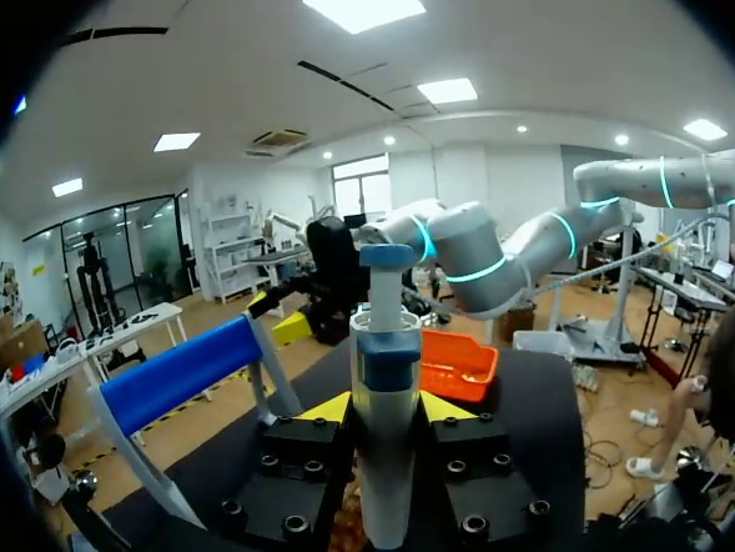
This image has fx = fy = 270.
Which one is deeper in the image, the pipette located at column 383, row 396 or pixel column 312, row 387? Reply in plain English. Pixel column 312, row 387 is deeper.
So which is further, pixel column 253, row 192 or pixel column 612, row 297? Reply in plain English. Pixel column 253, row 192 is the more distant one.
For pixel column 189, row 291 and pixel column 328, row 130, which is farther from the camera? Reply in plain English. Pixel column 189, row 291 is more distant.
how far away is pixel column 165, row 345 from the camera in this shot
Round it. Reply in plain English. Its depth is about 2.6 m.
Let me know the depth of pixel column 351, row 155. Round it. Reply in plain English. It's 5.5 m away.
How far is it from pixel column 253, row 192 over to the pipette located at column 383, row 396? Round it. Reply in plain English. 5.5 m or so.
